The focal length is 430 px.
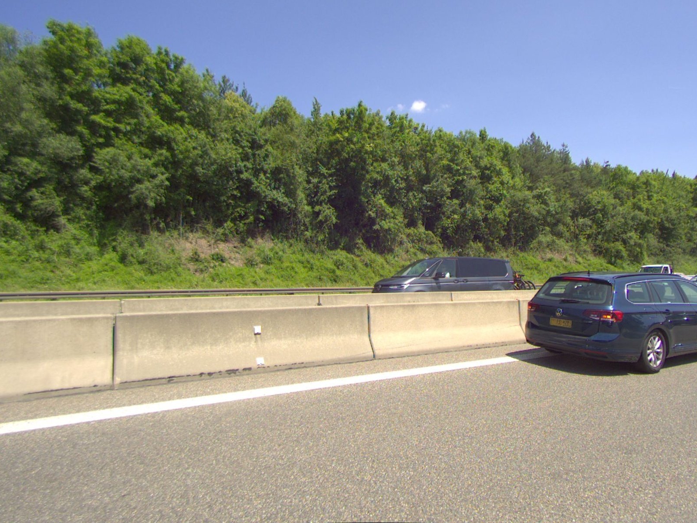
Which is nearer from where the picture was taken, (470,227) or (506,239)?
(470,227)

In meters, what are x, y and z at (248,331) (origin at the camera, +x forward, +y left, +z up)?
(6.03, 1.37, -0.93)

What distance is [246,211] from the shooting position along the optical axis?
35.2m

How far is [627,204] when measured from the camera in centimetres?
5643

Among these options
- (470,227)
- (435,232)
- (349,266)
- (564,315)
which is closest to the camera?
(564,315)

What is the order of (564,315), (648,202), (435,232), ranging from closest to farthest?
(564,315) → (435,232) → (648,202)

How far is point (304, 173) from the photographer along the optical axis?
42127 mm

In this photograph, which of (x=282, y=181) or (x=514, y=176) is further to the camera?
(x=514, y=176)

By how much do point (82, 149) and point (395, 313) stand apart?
32.0m

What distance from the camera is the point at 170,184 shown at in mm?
35602

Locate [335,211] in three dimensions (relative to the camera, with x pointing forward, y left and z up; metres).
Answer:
(40.74, 1.19, 4.55)

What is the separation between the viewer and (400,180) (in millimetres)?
47025

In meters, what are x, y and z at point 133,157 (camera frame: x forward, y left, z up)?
(29.40, 14.08, 6.57)

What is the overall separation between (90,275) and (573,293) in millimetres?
27357

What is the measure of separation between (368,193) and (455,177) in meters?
13.1

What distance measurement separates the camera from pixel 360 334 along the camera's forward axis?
677cm

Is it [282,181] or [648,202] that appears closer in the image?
[282,181]

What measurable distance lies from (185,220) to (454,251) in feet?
86.2

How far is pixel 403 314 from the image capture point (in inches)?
284

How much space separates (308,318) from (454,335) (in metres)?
2.75

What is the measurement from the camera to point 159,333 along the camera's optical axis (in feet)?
18.2

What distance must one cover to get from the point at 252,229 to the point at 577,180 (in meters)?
46.5

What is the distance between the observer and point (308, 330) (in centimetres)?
641
